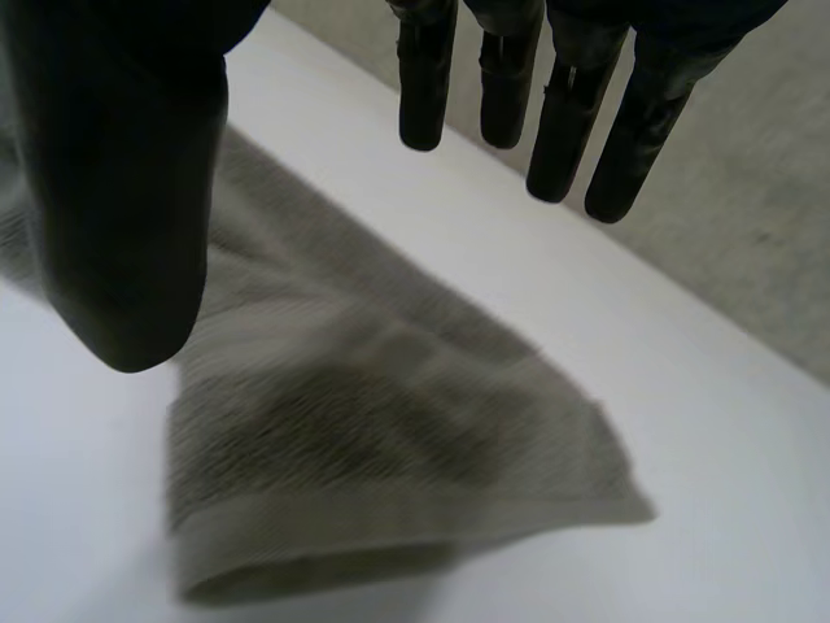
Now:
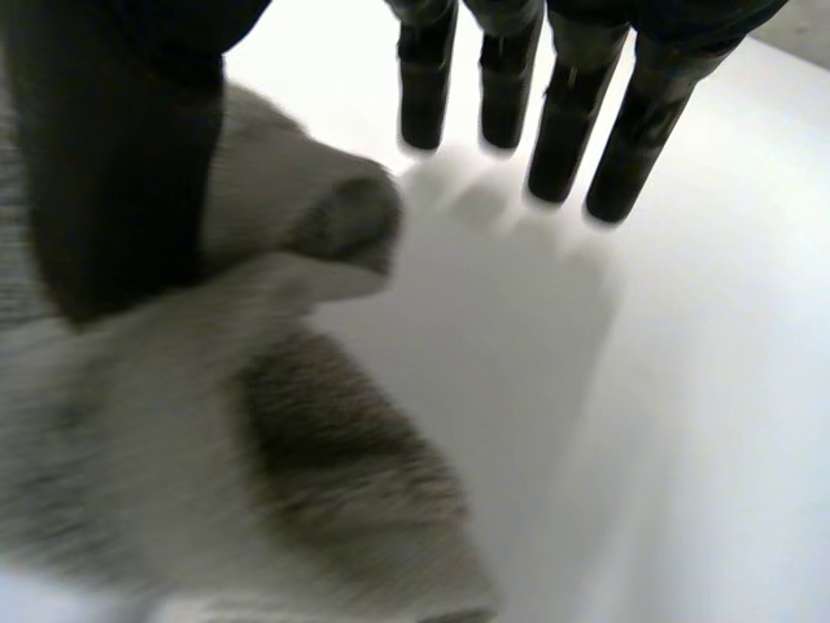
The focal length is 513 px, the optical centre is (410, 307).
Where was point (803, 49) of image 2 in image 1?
[702, 295]
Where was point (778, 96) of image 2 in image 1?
[685, 323]
